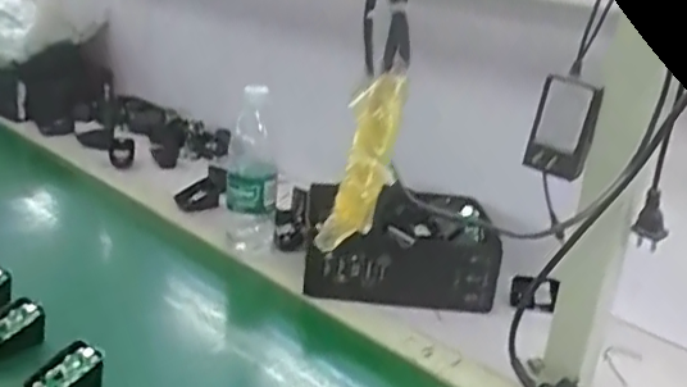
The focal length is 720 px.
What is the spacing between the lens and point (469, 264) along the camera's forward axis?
86.6 cm

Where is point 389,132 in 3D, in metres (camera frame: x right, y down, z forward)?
(0.018, -0.023, 0.276)

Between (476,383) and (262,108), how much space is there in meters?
0.450

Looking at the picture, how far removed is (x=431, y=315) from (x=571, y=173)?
1.010 ft

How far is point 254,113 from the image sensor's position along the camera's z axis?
0.954m

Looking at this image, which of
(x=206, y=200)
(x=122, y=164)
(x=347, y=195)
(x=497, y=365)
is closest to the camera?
(x=347, y=195)

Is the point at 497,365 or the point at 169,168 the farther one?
the point at 169,168

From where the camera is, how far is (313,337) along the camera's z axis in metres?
0.878

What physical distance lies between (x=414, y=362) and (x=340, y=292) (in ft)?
0.513

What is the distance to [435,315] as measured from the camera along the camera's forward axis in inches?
34.43

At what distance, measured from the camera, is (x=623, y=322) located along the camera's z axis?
3.029ft

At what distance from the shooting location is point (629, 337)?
0.901 meters

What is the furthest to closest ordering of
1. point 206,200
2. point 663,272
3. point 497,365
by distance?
point 206,200 > point 663,272 > point 497,365

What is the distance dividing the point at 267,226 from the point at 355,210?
75.5 centimetres

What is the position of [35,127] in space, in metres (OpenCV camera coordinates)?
(-0.696, -0.149, 1.615)

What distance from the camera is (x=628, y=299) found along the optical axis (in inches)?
35.59

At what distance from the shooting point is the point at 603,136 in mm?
608

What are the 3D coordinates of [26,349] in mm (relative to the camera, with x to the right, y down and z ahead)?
(-329, 162, 743)

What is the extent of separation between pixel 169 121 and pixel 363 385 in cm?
84.7

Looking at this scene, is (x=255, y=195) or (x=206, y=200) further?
(x=206, y=200)

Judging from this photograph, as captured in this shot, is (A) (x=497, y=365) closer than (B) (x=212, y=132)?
Yes

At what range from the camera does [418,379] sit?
28.60 inches

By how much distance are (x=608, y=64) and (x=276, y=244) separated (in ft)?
1.922
